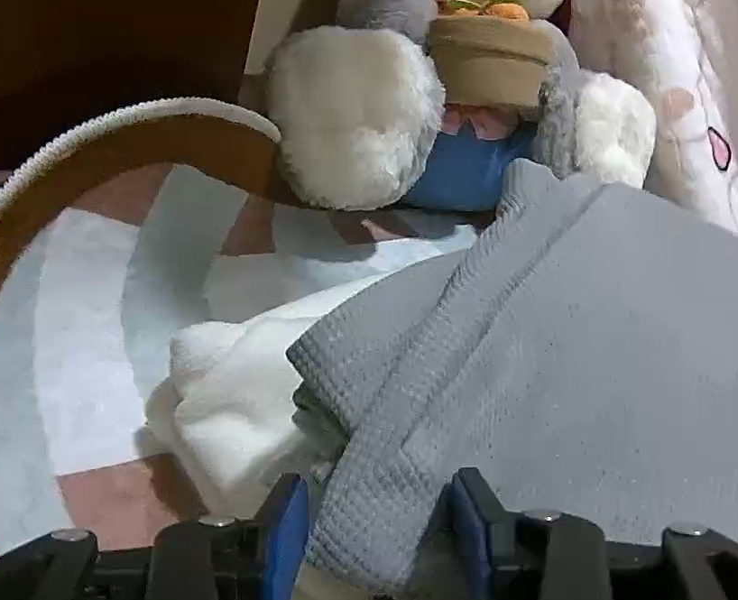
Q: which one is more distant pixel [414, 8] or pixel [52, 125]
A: Pixel [414, 8]
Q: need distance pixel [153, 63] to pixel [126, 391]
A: Approx. 16.4 cm
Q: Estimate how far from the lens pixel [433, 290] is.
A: Approx. 18.1 cm
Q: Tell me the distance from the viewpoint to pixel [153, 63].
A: Approx. 31.5 cm
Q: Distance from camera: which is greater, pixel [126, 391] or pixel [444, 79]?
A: Pixel [444, 79]
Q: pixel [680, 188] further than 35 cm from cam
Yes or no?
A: Yes
